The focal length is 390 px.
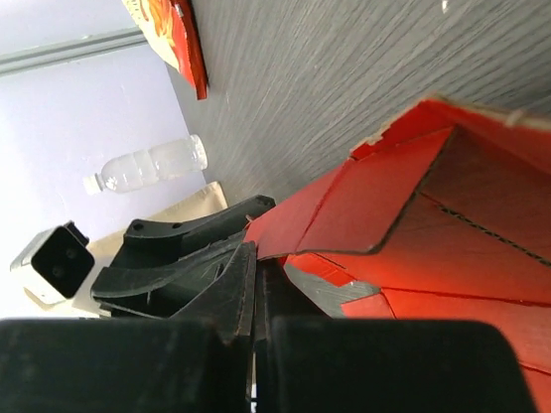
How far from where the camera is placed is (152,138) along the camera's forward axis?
2.822 feet

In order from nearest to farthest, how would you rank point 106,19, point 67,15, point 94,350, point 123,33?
point 94,350 → point 67,15 → point 106,19 → point 123,33

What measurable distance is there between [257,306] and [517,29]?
93 mm

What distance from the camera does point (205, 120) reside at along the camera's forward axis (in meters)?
0.567

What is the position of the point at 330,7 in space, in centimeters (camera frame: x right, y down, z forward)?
(2.4, -8.8, 17.1)

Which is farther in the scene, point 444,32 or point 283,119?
point 283,119

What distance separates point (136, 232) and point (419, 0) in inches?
9.44

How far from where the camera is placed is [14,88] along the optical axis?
79.5cm

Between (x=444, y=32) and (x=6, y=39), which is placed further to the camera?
(x=6, y=39)

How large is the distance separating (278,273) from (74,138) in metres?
0.844

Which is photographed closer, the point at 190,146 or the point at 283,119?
the point at 283,119

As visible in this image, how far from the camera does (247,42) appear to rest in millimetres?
287

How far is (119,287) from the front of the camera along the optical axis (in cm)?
24.3

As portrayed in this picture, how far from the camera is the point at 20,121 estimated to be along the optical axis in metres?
0.793

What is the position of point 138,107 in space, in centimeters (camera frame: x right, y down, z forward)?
(-30.6, -22.1, 85.8)

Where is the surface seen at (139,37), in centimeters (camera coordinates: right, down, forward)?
(-30.3, -37.7, 85.3)

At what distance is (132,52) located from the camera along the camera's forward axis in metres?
0.864

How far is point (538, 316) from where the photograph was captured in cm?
12.3

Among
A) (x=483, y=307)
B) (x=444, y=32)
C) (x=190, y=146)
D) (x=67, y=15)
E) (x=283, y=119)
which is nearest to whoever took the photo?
(x=444, y=32)

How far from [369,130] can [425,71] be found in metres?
0.045

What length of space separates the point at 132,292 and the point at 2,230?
0.707 m

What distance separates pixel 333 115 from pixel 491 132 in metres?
0.124

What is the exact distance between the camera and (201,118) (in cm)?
60.3
